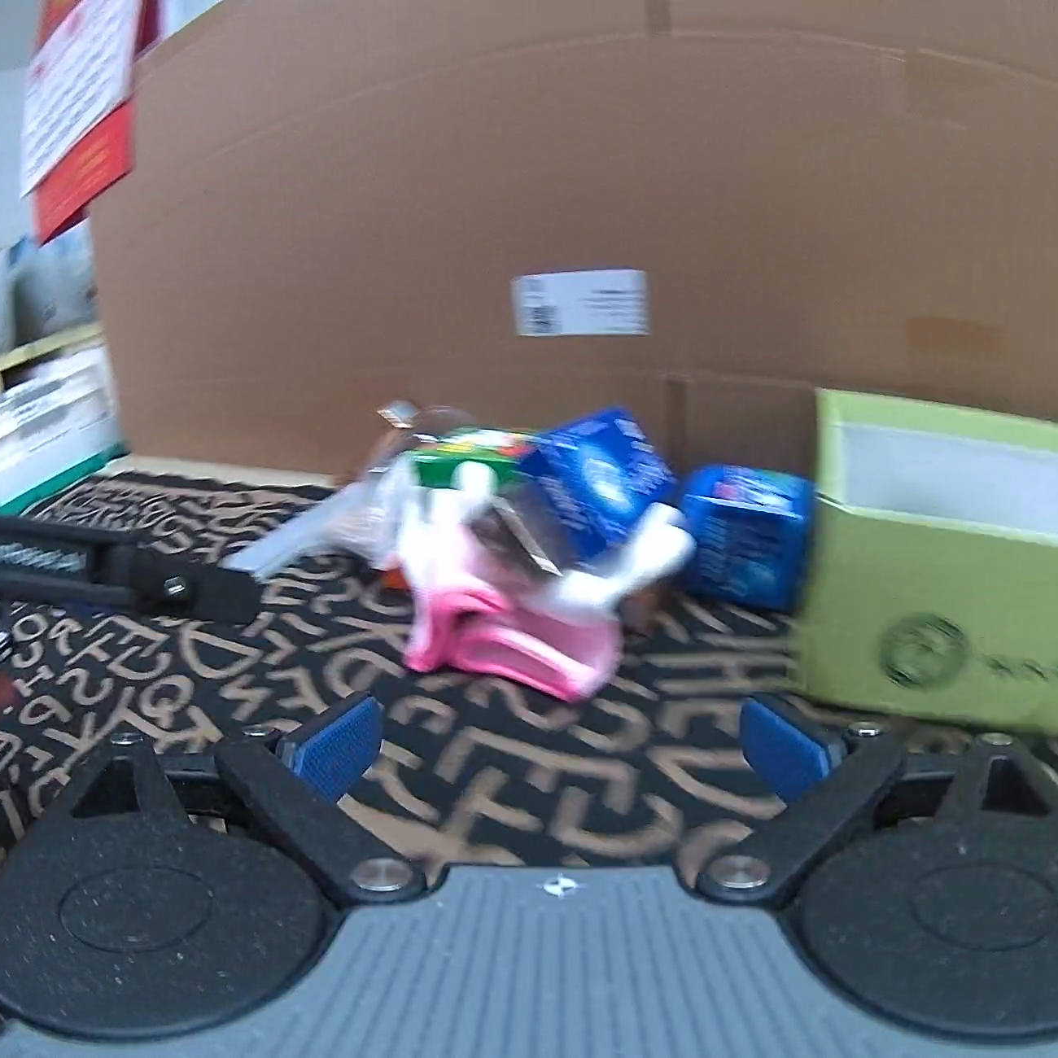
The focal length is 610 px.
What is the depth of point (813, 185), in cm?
26.9
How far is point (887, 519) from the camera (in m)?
0.180
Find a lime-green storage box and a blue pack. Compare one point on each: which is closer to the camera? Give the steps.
Lime-green storage box: at (1003, 570), depth ≈ 16.7 cm
Blue pack: at (750, 519), depth ≈ 26.9 cm
Comparison: 16.7 < 26.9
Closer to the camera: lime-green storage box
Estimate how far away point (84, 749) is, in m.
0.202
